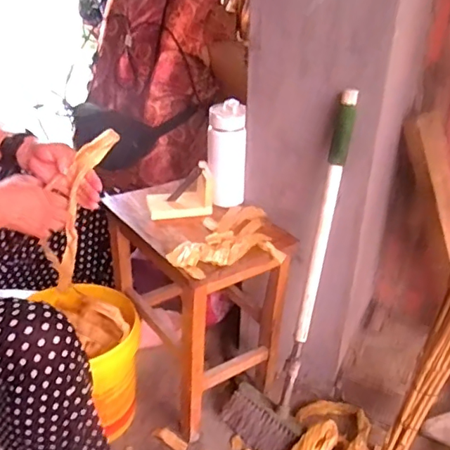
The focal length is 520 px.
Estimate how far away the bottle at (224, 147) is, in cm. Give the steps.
Edge pixels: (227, 99), (226, 208)
True span ~ 20.6 cm
Span in the image = sqrt((227 - 226)**2 + (208 - 99)**2) = 109 px
Depth = focal length * true span / span in the image = 520 * 20.6 / 109 = 98.3 cm
